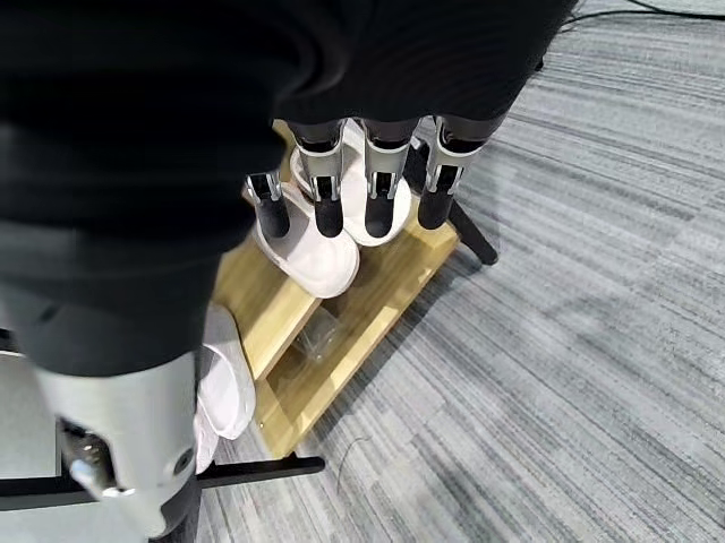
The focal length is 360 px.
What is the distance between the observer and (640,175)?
1.858ft

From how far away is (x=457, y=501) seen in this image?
22.57 inches

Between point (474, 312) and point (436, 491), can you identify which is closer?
point (436, 491)

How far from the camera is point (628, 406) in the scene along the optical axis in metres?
0.48

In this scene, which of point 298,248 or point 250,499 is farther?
point 250,499

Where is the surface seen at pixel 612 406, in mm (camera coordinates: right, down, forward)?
(378, 164, 495)

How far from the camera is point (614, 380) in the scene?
0.50 meters

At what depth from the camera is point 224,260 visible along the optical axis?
0.65m

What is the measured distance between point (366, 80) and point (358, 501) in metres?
0.76

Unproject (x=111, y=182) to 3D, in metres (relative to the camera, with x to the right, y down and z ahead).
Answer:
(-0.029, -0.014, 0.045)

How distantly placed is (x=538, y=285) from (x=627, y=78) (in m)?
0.41

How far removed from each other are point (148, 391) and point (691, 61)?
889 millimetres

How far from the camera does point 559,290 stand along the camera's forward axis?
1.925ft

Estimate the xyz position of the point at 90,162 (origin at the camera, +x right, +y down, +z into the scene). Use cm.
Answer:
(-3.1, -1.5, 4.4)

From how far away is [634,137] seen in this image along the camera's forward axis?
23.18 inches

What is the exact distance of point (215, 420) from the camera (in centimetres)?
51.1

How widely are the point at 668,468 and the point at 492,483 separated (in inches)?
8.85

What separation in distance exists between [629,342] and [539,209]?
0.27 m

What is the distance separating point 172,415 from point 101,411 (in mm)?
12

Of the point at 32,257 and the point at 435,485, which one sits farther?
the point at 435,485

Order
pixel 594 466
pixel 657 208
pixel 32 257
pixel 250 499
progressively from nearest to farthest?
pixel 32 257, pixel 594 466, pixel 657 208, pixel 250 499

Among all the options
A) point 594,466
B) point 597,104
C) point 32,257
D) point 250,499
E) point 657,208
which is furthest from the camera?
point 250,499

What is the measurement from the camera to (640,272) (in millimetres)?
526
